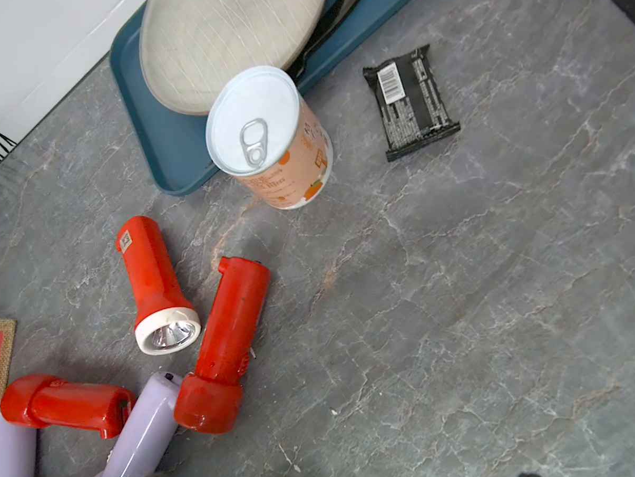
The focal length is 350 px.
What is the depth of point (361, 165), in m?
0.28
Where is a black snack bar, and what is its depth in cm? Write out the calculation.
Position in the image: (412, 109)
Opposite edges: (390, 59), (425, 145)
Size in the image = √((425 − 390)² + (145 − 59)²) = 93 px
Physical size ≈ 7.0 cm
Depth = focal length × physical size ÷ size in the image = 350 × 7.0 ÷ 93 = 26.3 cm
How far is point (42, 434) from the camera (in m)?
0.36
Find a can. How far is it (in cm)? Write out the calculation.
Position in the image: (268, 142)
Opposite edges: (223, 170), (313, 112)
Size in the image = √((313 − 223)² + (170 − 112)²) = 107 px
Physical size ≈ 7.3 cm
Depth = focal length × physical size ÷ size in the image = 350 × 7.3 ÷ 107 = 23.9 cm
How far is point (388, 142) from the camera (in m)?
0.27
